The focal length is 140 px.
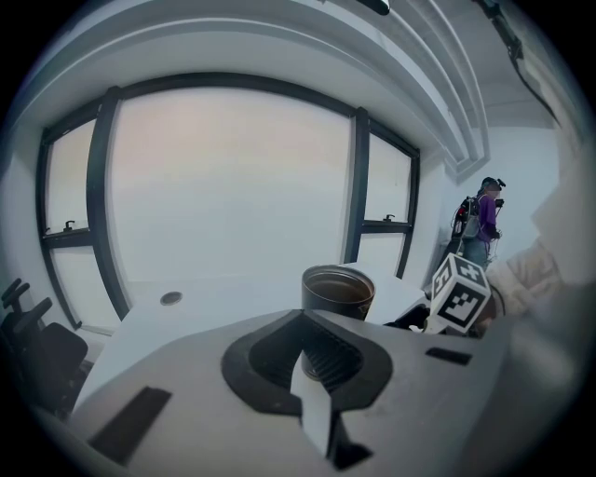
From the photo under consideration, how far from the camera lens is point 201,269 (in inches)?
29.00

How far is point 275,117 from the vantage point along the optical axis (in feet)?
2.254

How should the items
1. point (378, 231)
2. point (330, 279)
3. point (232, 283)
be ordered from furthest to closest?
point (378, 231), point (232, 283), point (330, 279)

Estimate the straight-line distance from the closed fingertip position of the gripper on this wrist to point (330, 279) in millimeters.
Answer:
88

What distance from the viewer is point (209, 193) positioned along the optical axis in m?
0.669

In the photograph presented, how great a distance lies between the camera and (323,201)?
0.932 meters

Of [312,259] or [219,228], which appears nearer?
[219,228]

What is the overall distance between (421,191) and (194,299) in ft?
6.635

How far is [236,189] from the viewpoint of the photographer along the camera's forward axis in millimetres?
717

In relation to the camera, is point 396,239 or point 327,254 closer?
point 327,254

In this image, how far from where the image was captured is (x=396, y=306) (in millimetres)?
373

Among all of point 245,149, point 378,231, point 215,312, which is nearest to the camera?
point 215,312

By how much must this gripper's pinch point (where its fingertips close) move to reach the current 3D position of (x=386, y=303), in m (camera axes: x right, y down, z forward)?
(0.265, 0.153, 0.277)

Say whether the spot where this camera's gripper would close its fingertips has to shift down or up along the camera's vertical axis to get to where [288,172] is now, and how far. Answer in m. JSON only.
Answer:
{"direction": "up", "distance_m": 0.456}

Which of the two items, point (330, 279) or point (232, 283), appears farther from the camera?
point (232, 283)

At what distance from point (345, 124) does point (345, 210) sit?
66.6 centimetres

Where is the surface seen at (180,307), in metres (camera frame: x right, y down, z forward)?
(-0.313, 0.179, 0.275)

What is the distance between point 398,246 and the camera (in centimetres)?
140.4

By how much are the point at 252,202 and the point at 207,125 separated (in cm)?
53.1

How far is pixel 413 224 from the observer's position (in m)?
1.370

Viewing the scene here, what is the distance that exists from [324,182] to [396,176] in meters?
0.841

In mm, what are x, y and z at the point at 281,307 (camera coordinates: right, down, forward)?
(-50, 179, 340)

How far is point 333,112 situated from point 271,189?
29.77 inches

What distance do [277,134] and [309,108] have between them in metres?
0.323

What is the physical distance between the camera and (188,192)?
622mm

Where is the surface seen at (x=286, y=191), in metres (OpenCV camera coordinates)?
(-0.089, -0.291, 0.824)

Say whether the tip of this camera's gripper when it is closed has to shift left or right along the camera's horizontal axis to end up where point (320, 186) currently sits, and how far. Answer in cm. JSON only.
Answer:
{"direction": "right", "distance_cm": 12.5}
